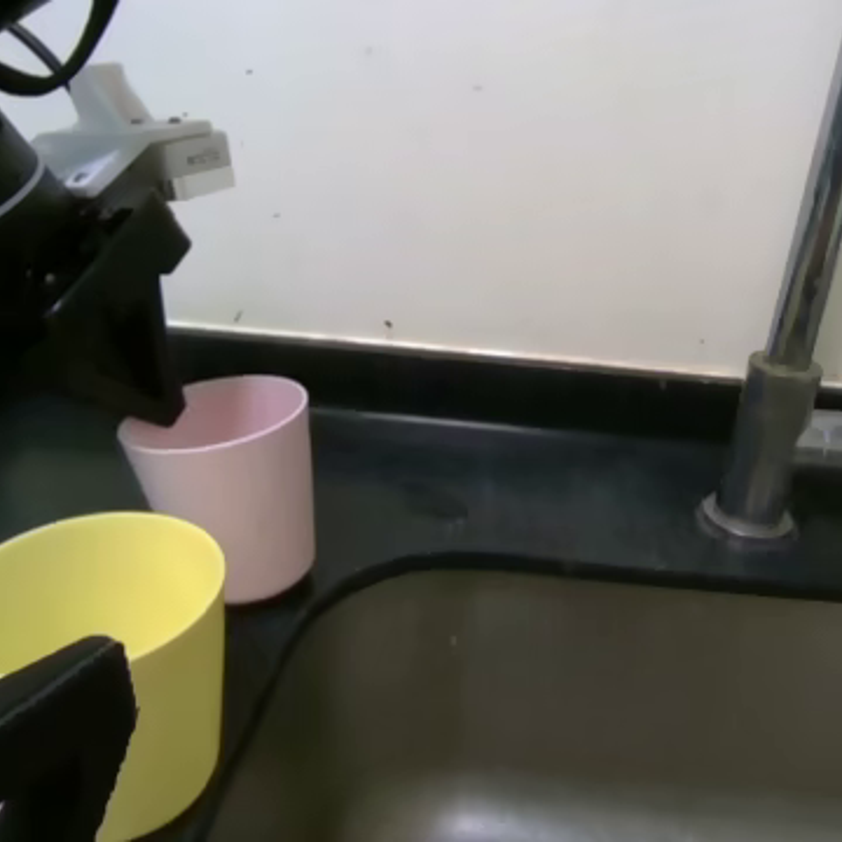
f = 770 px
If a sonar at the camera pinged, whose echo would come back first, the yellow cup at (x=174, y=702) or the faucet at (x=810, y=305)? The yellow cup
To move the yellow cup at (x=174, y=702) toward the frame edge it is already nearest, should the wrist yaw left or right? Right
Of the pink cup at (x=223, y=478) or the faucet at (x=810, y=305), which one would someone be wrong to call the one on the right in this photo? The pink cup
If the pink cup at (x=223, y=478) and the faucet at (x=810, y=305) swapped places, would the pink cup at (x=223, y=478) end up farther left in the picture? No
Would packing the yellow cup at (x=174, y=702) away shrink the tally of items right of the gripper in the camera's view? No
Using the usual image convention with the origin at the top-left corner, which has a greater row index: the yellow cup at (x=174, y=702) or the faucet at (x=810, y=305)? The yellow cup
